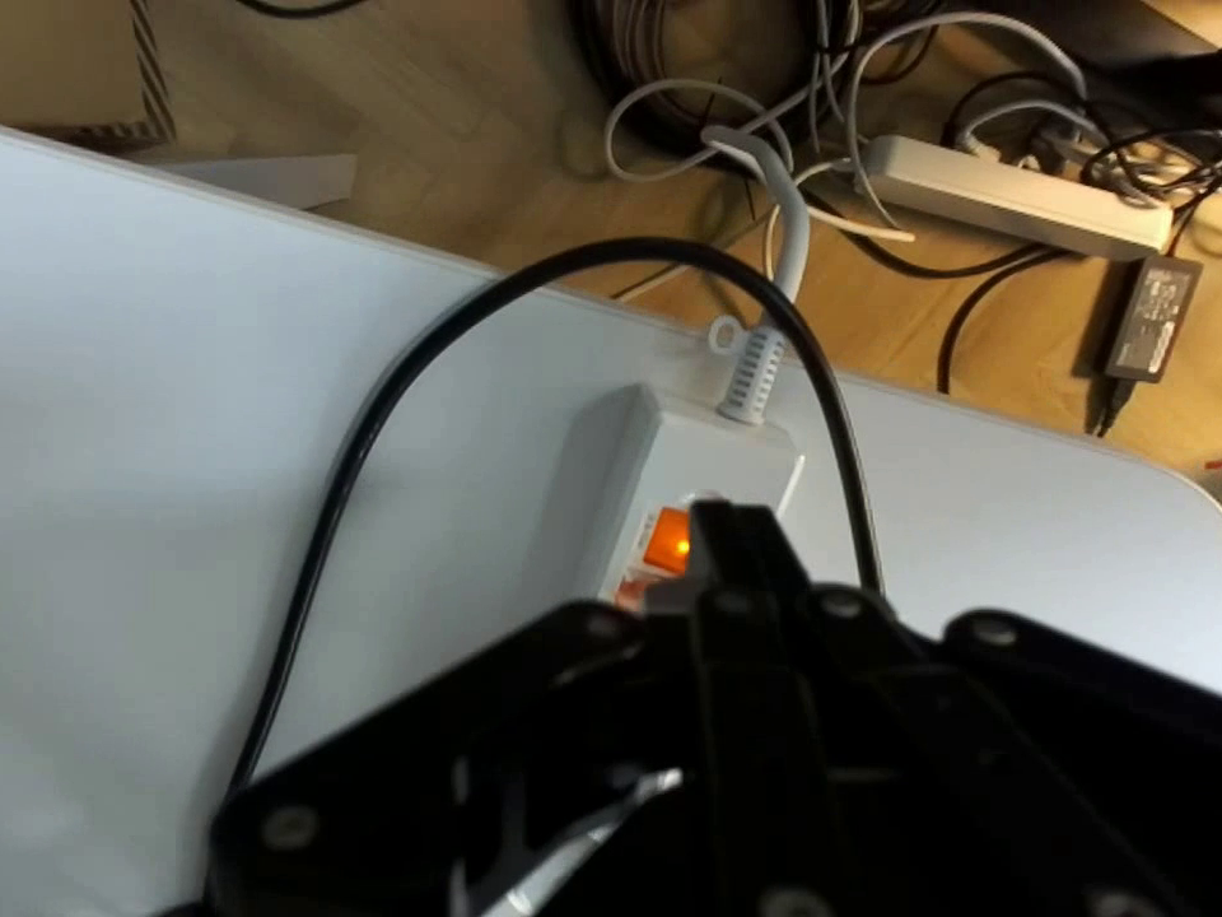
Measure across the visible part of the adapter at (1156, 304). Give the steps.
True size: about 14.4 cm
Opposite edges: (1126, 386), (1174, 258)
Size in pixels = sqrt((1174 - 1126)^2 + (386 - 258)^2) = 137 px
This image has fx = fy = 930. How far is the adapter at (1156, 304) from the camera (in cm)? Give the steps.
Depth = focal length * true size / size in pixels = 930 * 14.4 / 137 = 97.8 cm
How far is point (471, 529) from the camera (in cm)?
32.7
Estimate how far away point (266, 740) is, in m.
0.351
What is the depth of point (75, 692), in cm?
34.4
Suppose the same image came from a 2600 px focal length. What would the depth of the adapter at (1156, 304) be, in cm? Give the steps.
Depth = focal length * true size / size in pixels = 2600 * 14.4 / 137 = 273.3 cm
